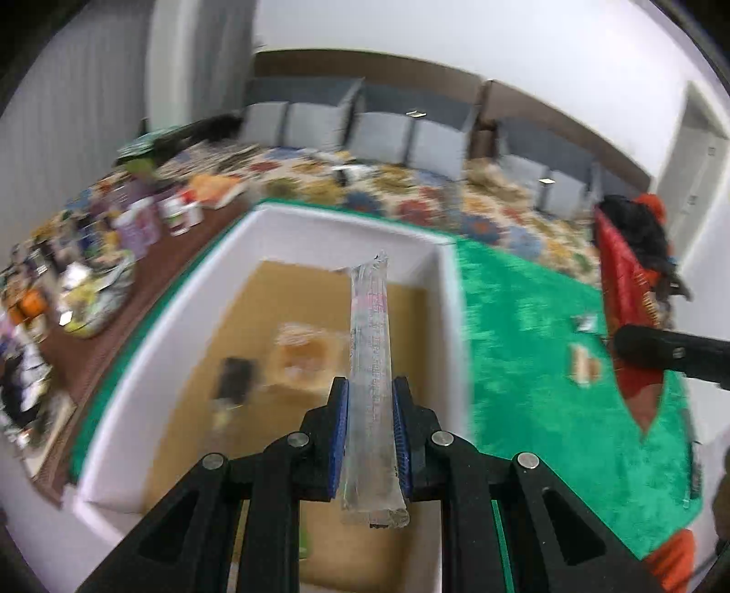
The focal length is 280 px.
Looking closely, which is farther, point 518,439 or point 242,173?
point 242,173

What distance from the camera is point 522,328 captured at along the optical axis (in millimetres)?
458

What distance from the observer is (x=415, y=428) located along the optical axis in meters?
0.09

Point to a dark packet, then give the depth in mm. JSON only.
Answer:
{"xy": [235, 381], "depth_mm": 300}

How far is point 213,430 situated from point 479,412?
0.33 meters

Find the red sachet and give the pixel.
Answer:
[625, 283]

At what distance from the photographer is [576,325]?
491 mm

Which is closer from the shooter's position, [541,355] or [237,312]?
[237,312]

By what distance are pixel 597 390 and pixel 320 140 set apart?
4.523 ft

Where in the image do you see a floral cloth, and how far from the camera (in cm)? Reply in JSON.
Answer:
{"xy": [410, 191], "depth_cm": 95.9}

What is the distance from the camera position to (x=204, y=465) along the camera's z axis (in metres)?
0.06

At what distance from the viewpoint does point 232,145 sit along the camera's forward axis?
3.552 feet

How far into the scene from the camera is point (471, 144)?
1160 mm

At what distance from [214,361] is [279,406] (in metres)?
0.11

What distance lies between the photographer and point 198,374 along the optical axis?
300 mm

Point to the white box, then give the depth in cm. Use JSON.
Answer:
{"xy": [346, 223], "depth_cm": 40.5}

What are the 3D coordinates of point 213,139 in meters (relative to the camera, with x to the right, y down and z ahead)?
(-0.836, -0.934, 1.127)

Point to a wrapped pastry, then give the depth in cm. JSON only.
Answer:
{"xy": [303, 353], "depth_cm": 29.4}

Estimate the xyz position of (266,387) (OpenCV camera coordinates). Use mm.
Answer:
(-120, 87, 307)

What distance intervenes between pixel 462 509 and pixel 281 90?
1.57m

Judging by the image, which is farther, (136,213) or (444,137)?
(444,137)

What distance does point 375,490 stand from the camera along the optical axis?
0.291ft
